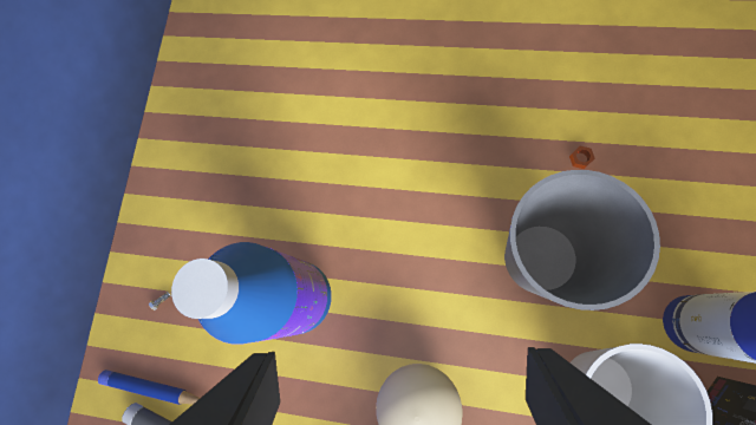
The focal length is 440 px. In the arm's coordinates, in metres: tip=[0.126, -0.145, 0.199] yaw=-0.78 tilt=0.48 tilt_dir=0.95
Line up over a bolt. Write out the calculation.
Bolt: at (160, 300)
Spot straight below the gripper: (423, 332)
Error right in the picture ≈ -0.230 m
Error up in the picture ≈ 0.030 m
Picture right, in the arm's axes = (cos(yaw), sin(yaw)) = (cos(-0.78), sin(-0.78)) = (0.711, -0.703)
Picture up, in the arm's axes = (-sin(yaw), cos(yaw)) = (0.703, 0.711)
Move = error right × picture right + error up × picture up = -0.230 × (0.711, -0.703) + 0.030 × (0.703, 0.711) = (-0.142, 0.183) m
New position = tip + move = (0.126, -0.145) + (-0.142, 0.183) = (-0.016, 0.038) m
Length of the move = √((-0.142)² + 0.183²) = 0.232 m
Lined up before moving (within 0.02 m)? 0.232 ≥ 0.02, so no
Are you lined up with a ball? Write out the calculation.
Ball: at (418, 398)
Spot straight below the gripper: (423, 332)
Error right in the picture ≈ -0.003 m
Error up in the picture ≈ -0.040 m
Picture right, in the arm's axes = (cos(yaw), sin(yaw)) = (cos(-0.78), sin(-0.78)) = (0.711, -0.703)
Picture up, in the arm's axes = (-sin(yaw), cos(yaw)) = (0.703, 0.711)
Move = error right × picture right + error up × picture up = -0.003 × (0.711, -0.703) + (-0.040) × (0.703, 0.711) = (-0.030, -0.026) m
New position = tip + move = (0.126, -0.145) + (-0.030, -0.026) = (0.096, -0.171) m
Length of the move = √((-0.030)² + (-0.026)²) = 0.040 m
Lined up (within 0.02 m)? 0.040 ≥ 0.02, so no
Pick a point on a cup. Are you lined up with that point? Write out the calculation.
Cup: at (582, 241)
Spot straight below the gripper: (423, 332)
Error right in the picture ≈ 0.124 m
Error up in the picture ≈ 0.067 m
Picture right, in the arm's axes = (cos(yaw), sin(yaw)) = (cos(-0.78), sin(-0.78)) = (0.711, -0.703)
Picture up, in the arm's axes = (-sin(yaw), cos(yaw)) = (0.703, 0.711)
Move = error right × picture right + error up × picture up = 0.124 × (0.711, -0.703) + 0.067 × (0.703, 0.711) = (0.135, -0.040) m
New position = tip + move = (0.126, -0.145) + (0.135, -0.040) = (0.261, -0.185) m
Length of the move = √(0.135² + (-0.040)²) = 0.141 m
Lined up (within 0.02 m)? 0.141 ≥ 0.02, so no
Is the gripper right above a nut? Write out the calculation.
Nut: at (586, 154)
Spot straight below the gripper: (423, 332)
Error right in the picture ≈ 0.141 m
Error up in the picture ≈ 0.143 m
Picture right, in the arm's axes = (cos(yaw), sin(yaw)) = (cos(-0.78), sin(-0.78)) = (0.711, -0.703)
Picture up, in the arm's axes = (-sin(yaw), cos(yaw)) = (0.703, 0.711)
Move = error right × picture right + error up × picture up = 0.141 × (0.711, -0.703) + 0.143 × (0.703, 0.711) = (0.201, 0.003) m
New position = tip + move = (0.126, -0.145) + (0.201, 0.003) = (0.327, -0.142) m
Length of the move = √(0.201² + 0.003²) = 0.201 m
Lined up (within 0.02 m)? 0.201 ≥ 0.02, so no
